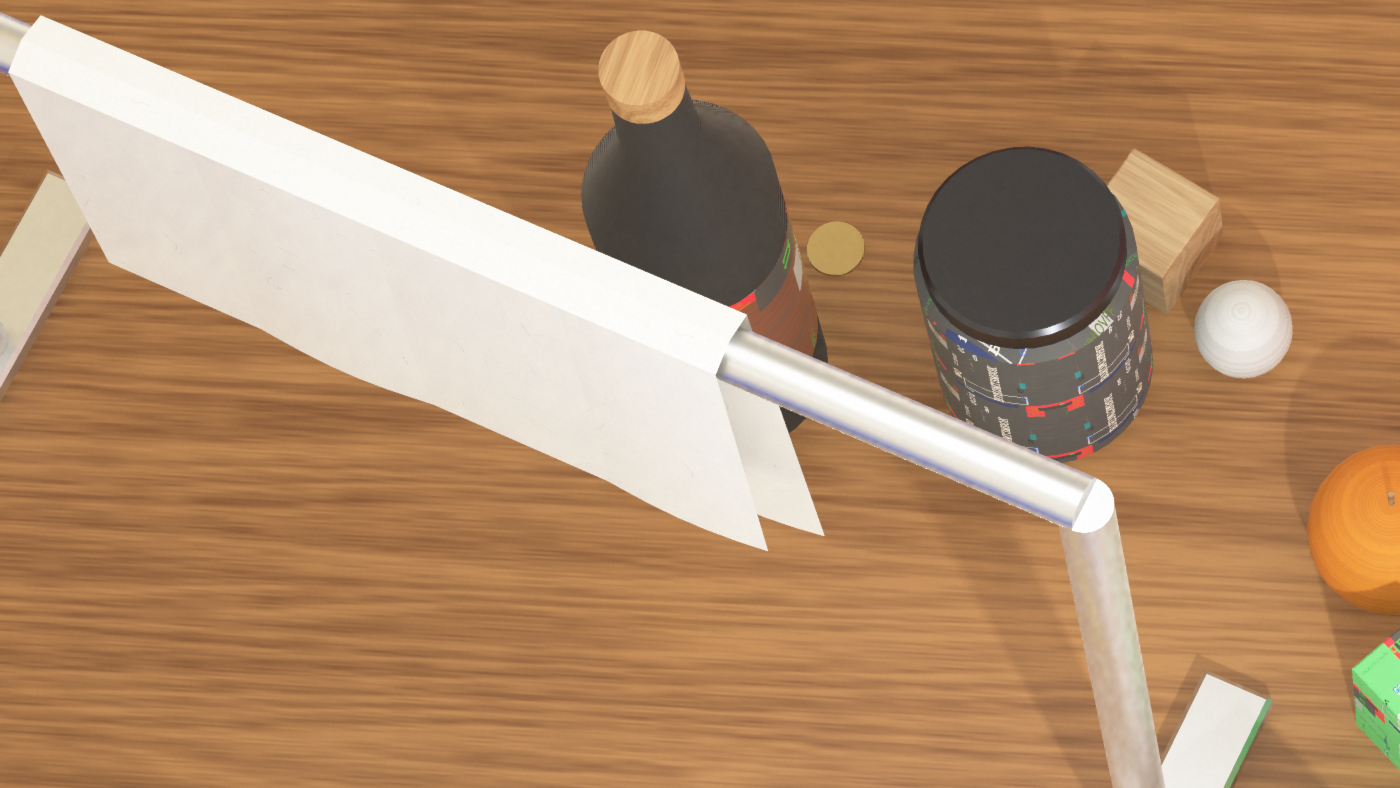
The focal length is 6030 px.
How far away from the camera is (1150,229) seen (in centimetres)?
244.2

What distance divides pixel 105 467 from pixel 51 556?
4.4 cm

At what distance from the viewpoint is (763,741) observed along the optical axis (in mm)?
2428

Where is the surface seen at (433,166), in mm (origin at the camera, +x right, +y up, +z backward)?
(-112, 96, -2538)

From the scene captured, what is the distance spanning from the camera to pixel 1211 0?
2.521m

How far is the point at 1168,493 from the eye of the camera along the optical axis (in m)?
2.445

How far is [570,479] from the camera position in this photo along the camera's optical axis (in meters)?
2.480

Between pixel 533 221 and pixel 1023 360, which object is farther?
pixel 533 221

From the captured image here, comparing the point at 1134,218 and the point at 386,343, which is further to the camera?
the point at 1134,218

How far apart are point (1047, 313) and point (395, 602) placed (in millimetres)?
317

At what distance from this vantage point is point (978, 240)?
2344 millimetres

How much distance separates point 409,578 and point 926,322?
9.88 inches

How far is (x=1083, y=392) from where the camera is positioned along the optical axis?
238.6cm

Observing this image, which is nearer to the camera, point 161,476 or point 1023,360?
point 1023,360

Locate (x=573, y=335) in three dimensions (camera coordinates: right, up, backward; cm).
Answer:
(-4.3, 2.0, -205.8)

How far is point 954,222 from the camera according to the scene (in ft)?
7.705

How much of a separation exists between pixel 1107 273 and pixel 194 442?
1.353 feet
